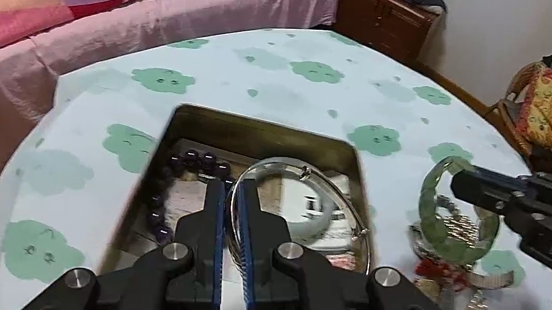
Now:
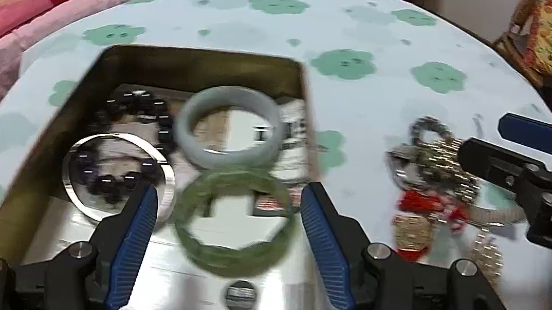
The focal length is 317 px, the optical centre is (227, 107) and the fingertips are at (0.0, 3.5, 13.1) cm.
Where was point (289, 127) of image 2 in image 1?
[337, 200]
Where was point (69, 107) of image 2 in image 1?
[147, 168]
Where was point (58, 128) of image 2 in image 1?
[138, 189]
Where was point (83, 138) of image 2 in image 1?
[155, 196]
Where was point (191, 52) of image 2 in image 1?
[258, 123]
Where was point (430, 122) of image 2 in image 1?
[443, 200]
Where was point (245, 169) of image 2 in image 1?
[304, 238]
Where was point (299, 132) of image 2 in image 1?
[344, 206]
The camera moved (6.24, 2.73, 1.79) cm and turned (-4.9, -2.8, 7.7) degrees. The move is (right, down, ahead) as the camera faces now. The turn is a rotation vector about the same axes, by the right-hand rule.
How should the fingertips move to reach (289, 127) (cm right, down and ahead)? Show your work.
Match in image 1: (337, 200)
Lens distortion: too large to triangulate
Estimated depth ≈ 21.4 cm
Right of the camera = (x − centre x) × depth / focal length = (289 − 227) × 21.4 / 317 = 4.2 cm
Down from the camera = (y − centre y) × depth / focal length = (127 − 107) × 21.4 / 317 = 1.4 cm
Offset = (right, down, depth) − fingertips = (4.2, 1.4, 21.4) − (0.0, 3.5, 13.1) = (4.2, -2.1, 8.3) cm
Between the fingers? no
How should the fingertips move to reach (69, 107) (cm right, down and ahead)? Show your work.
Match in image 1: (147, 168)
Lens distortion: too large to triangulate
Estimated depth ≈ 18.0 cm
Right of the camera ≈ -9.9 cm
Down from the camera ≈ 0.0 cm
Offset = (right, down, depth) − fingertips = (-9.9, 0.0, 18.0) − (0.0, 3.5, 13.1) = (-9.9, -3.5, 4.9) cm
Between the fingers? no
